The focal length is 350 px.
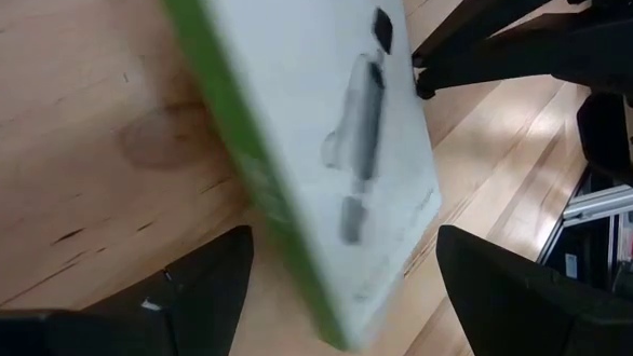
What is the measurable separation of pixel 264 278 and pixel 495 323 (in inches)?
2.78

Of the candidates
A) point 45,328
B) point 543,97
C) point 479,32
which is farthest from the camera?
point 543,97

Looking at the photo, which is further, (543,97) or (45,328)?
(543,97)

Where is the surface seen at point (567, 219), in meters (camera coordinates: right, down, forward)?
(0.266, 0.044, 0.363)

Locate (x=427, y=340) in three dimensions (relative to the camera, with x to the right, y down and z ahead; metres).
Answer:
(0.063, 0.093, 0.196)

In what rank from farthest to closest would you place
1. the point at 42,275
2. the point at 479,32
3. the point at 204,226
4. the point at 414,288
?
the point at 414,288 > the point at 479,32 > the point at 204,226 > the point at 42,275

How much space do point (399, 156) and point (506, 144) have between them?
0.492 ft

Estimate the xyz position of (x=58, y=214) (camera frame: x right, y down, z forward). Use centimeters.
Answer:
(-5.8, 0.8, 7.9)

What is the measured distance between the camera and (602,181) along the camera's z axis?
0.393 m

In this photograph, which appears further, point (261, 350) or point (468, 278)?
point (261, 350)

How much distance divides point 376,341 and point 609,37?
0.148 meters

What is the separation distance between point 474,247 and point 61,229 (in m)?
0.099

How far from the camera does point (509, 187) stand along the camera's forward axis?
25.1 centimetres

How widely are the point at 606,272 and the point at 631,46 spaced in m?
0.491

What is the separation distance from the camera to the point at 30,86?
7.4 centimetres

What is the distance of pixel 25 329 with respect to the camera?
0.034m

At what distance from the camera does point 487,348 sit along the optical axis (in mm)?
82

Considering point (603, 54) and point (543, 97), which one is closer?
point (603, 54)

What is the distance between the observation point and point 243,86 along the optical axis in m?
0.081

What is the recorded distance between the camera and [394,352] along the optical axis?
17.5 cm

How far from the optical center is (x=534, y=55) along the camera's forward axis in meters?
0.118

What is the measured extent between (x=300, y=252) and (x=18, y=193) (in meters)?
0.067

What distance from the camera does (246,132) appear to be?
0.087m
